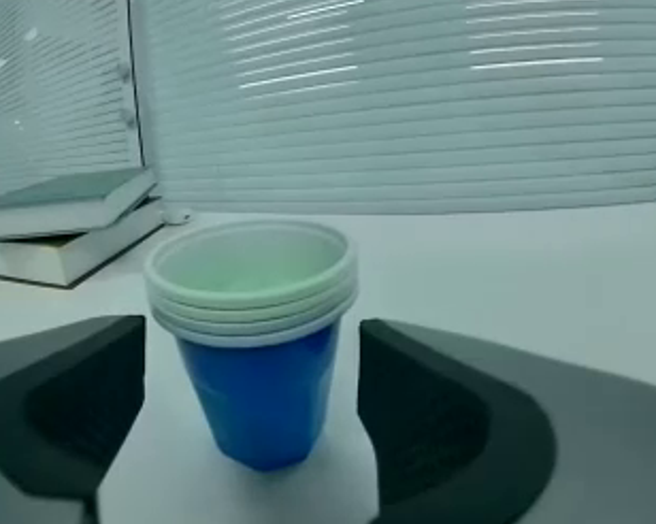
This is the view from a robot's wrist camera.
Query: Between pixel (388,177) and pixel (175,416), what's closest to the camera?
(A) pixel (388,177)
(B) pixel (175,416)
Result: (B)
Query: How much distance lies between pixel (77,54) and pixel (175,416), point to point?
(A) 0.309 meters
(B) 0.503 meters
(C) 0.189 meters
(D) 0.820 meters
Result: (D)
Query: Tell me how far into the scene pixel (484,92) sits, measured from the camera.
(A) 0.242 meters
(B) 0.636 meters
(C) 0.392 meters
Result: (C)
